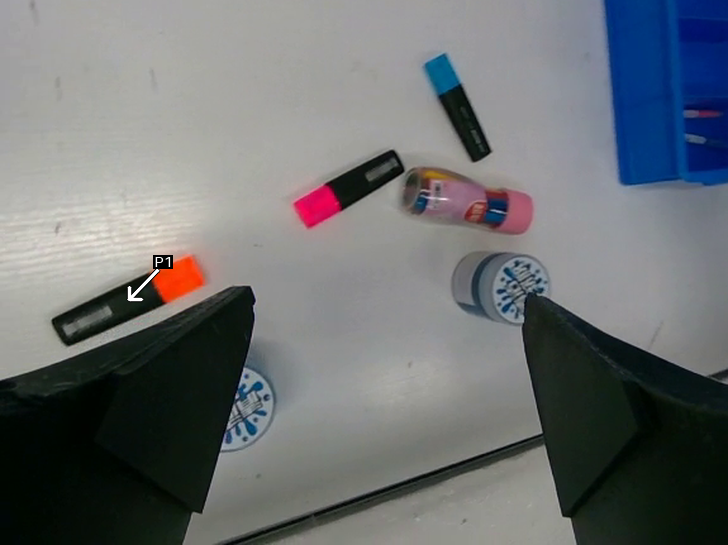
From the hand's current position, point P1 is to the left.
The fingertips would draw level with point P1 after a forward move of 0.119 m.
